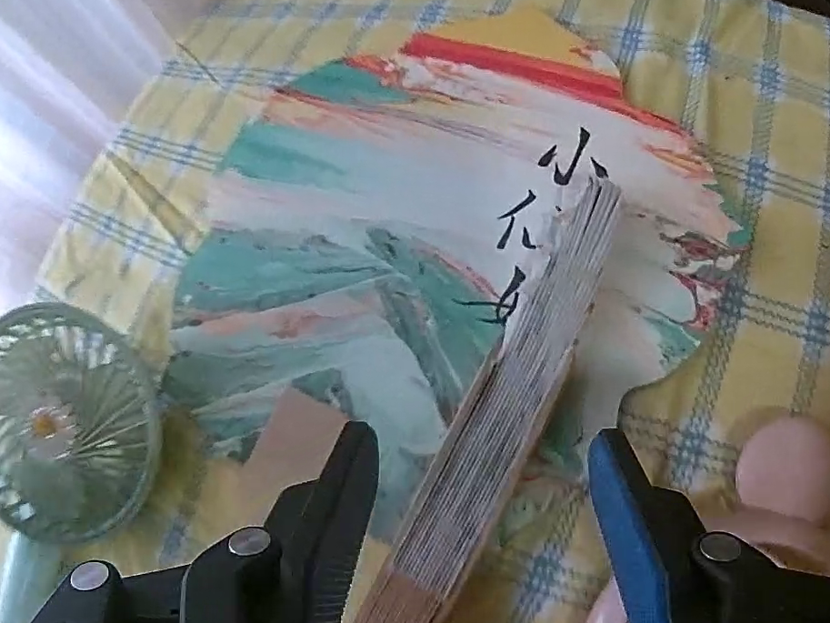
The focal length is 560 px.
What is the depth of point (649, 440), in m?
0.15
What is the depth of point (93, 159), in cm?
35.5
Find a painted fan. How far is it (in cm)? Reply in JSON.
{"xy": [405, 235], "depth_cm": 18.2}
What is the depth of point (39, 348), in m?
0.14
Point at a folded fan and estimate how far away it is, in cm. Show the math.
Pixel: (495, 462)
Edges: (430, 466), (503, 504)
Apparent span = √((503 − 430)² + (504 − 466)²) = 82 px
Actual span ≈ 2.2 cm
Depth = focal length × actual span ÷ apparent span = 560 × 2.2 ÷ 82 = 15.0 cm
